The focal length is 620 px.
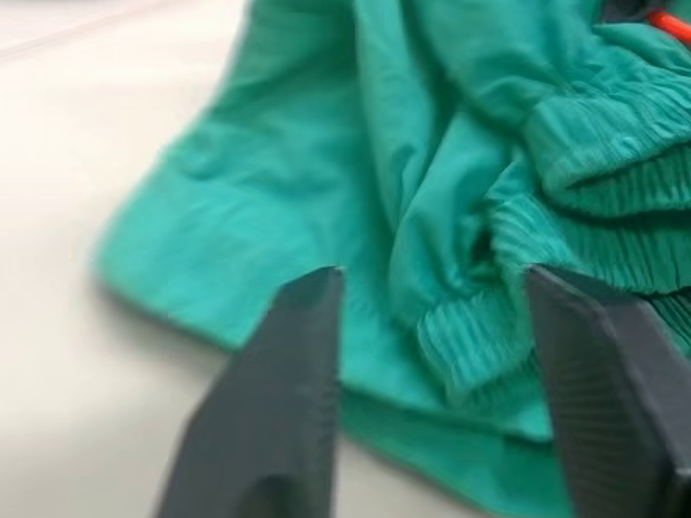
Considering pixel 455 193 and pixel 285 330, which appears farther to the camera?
pixel 455 193

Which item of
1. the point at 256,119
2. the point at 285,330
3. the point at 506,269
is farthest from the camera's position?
the point at 256,119

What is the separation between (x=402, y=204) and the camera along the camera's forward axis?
153mm

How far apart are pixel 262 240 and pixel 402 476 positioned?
70mm

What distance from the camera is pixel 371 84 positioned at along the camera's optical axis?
0.160 metres

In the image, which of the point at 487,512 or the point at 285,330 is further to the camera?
the point at 487,512

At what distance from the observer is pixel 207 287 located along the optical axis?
0.159 metres

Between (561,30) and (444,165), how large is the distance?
0.175ft

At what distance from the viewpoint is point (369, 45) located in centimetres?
16.0

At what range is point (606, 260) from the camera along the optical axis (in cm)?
14.3

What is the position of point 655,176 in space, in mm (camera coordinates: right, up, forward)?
(73, 19, 140)

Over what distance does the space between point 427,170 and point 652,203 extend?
0.179 feet

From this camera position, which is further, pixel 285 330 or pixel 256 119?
pixel 256 119

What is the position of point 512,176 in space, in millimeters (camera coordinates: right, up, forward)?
(40, 20, 145)

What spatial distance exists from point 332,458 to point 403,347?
8.0 cm

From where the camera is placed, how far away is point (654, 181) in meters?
0.140

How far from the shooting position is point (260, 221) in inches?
6.74

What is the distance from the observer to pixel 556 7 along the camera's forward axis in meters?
0.167

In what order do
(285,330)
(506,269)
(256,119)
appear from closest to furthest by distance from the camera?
1. (285,330)
2. (506,269)
3. (256,119)

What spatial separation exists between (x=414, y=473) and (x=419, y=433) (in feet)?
0.034

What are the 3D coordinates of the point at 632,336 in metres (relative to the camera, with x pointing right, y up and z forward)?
(0.033, -0.009, 0.069)

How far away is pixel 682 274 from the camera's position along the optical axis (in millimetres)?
143

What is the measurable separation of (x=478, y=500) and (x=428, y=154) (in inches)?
3.35
